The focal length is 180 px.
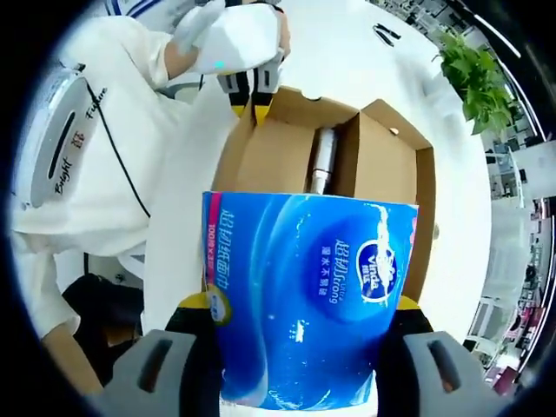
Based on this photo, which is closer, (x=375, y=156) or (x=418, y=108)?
(x=375, y=156)

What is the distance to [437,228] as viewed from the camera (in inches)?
14.37

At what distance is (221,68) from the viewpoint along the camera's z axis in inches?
4.16

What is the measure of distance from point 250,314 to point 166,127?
0.342 meters

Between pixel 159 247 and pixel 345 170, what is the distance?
1.035ft

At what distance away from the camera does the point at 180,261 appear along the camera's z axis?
0.803 feet

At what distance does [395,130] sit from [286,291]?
30.3 centimetres

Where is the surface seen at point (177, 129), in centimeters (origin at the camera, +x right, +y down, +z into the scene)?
(-20.9, -14.8, 25.8)

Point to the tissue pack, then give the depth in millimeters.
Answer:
[308, 301], 59 millimeters

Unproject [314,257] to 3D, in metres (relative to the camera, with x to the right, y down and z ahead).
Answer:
(0.007, 0.016, 0.060)

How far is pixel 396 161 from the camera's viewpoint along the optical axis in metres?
0.252

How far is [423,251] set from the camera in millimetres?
239

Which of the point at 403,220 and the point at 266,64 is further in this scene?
the point at 266,64

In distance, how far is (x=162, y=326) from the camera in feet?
0.724

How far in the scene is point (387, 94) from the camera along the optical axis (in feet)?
1.216

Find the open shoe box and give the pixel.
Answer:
(261, 153)

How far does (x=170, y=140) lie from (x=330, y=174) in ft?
0.938

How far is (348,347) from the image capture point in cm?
5.7

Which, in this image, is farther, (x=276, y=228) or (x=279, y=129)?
(x=279, y=129)
